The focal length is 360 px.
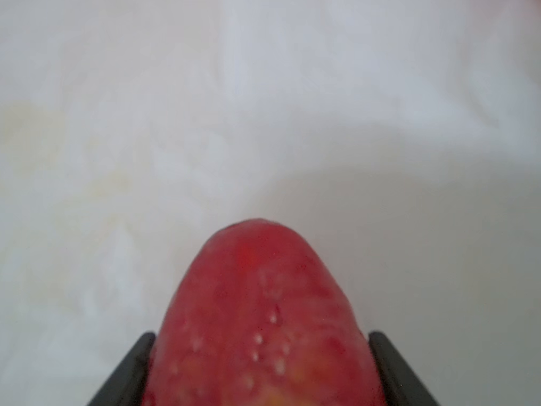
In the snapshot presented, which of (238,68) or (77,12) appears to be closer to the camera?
(238,68)

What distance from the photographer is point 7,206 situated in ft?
0.549

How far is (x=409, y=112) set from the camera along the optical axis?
128mm

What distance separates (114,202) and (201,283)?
0.085 meters

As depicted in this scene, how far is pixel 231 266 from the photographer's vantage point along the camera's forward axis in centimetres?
8.8

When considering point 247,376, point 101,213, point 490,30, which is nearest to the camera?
point 247,376

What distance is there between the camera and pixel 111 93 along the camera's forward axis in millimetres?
158

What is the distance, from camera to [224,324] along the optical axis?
0.081 meters

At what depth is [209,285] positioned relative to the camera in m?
0.087

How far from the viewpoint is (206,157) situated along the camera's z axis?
0.145m

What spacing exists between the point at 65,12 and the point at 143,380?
170 mm

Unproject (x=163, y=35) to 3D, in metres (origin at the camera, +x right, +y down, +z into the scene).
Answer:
(-0.049, -0.072, 0.154)

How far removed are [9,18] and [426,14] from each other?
205 millimetres

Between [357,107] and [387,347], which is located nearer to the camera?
[387,347]

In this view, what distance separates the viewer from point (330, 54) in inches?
5.32

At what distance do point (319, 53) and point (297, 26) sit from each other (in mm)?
15

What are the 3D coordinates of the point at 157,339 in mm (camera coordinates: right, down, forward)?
(-26, 29, 89)

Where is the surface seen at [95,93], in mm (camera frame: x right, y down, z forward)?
(-82, -48, 160)

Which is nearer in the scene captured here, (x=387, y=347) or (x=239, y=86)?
(x=387, y=347)

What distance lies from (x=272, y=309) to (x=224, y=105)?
0.289 feet

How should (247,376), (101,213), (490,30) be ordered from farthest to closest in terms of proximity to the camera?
(101,213) → (490,30) → (247,376)

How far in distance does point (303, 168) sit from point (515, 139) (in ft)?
0.233

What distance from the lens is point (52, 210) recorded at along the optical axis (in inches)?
6.35
